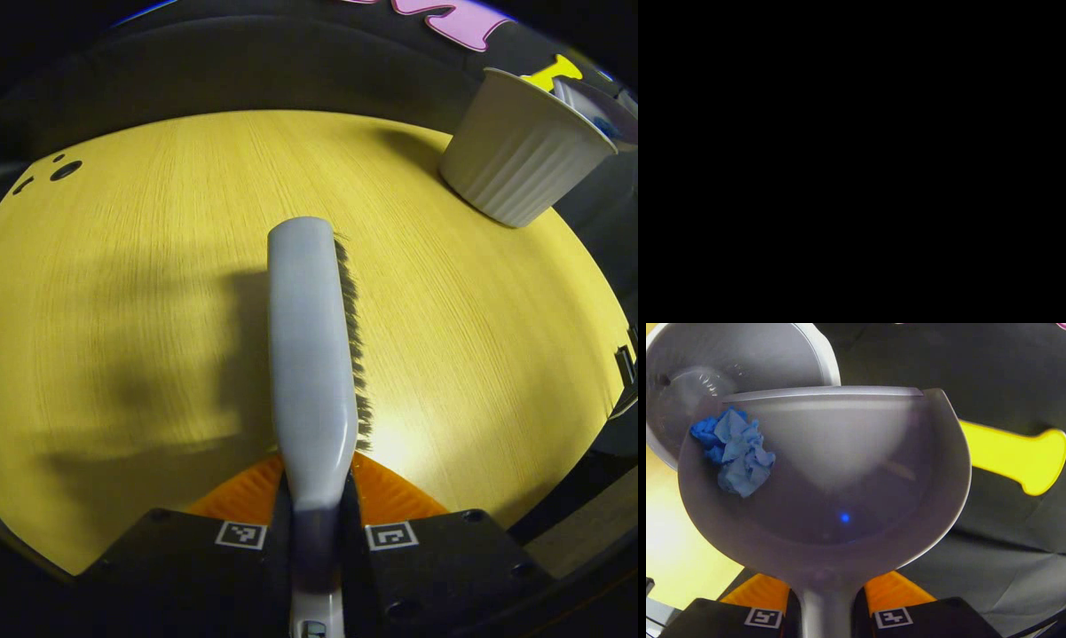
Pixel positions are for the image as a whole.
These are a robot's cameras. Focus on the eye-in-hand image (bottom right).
lens-to-surface at (841, 557) distance: 136 millimeters
the dustpan at (831, 499) distance from viewpoint: 164 millimeters
straight-line distance the dustpan at (831, 499) to the surface at (723, 452): 94 millimeters
camera range to the surface at (962, 566): 540 millimeters
proximity winner the surface at (789, 590) vs the surface at (877, 429): the surface at (789, 590)
measured depth of the surface at (743, 428): 143 millimeters
range to the surface at (723, 452): 136 millimeters
est. distance the surface at (797, 538) to the surface at (962, 566): 593 millimeters
